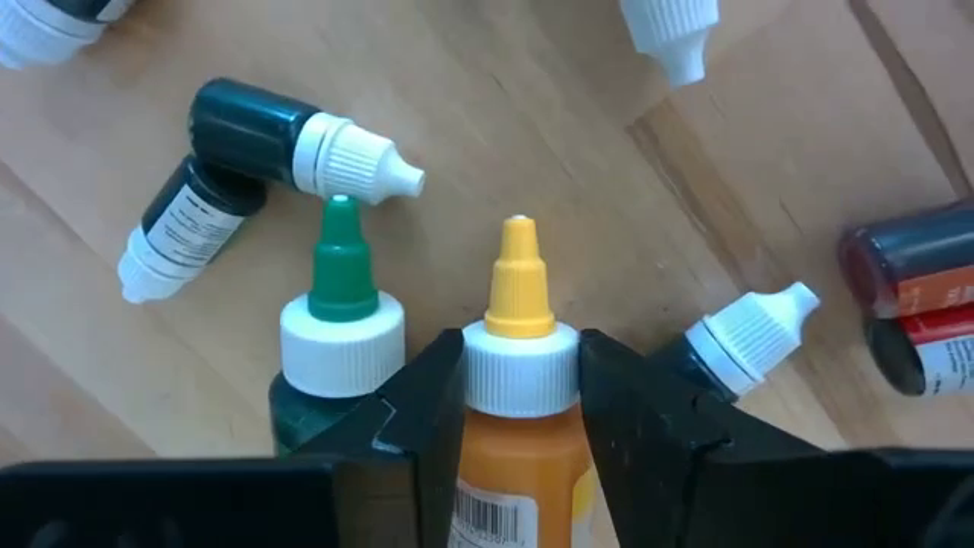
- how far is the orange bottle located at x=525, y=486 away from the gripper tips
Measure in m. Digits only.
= 0.027
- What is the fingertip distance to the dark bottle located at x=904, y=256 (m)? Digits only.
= 0.071
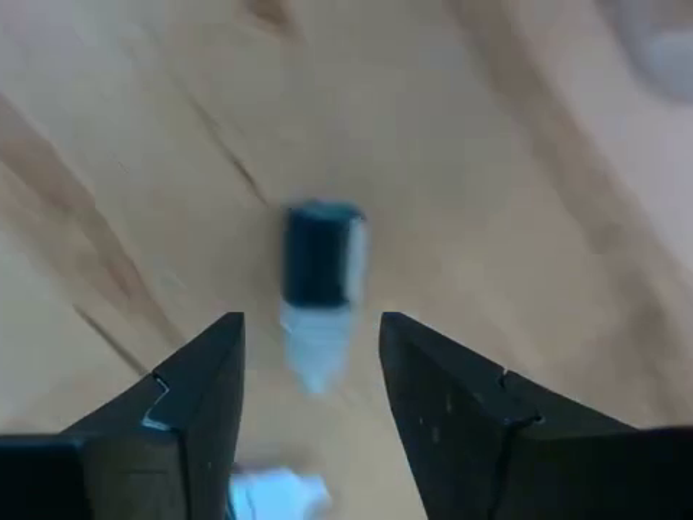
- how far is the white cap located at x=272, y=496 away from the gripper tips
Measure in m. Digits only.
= 0.057
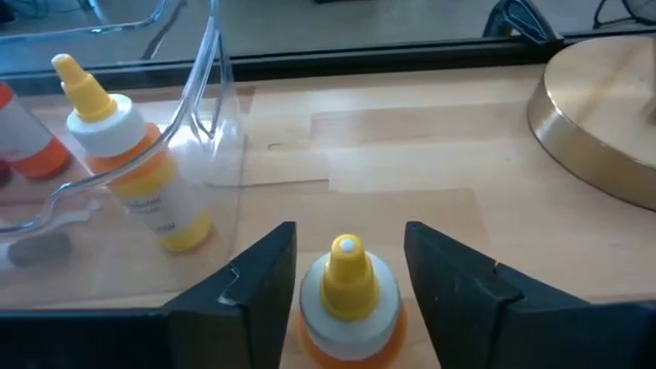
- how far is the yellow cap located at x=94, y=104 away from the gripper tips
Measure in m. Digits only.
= 0.118
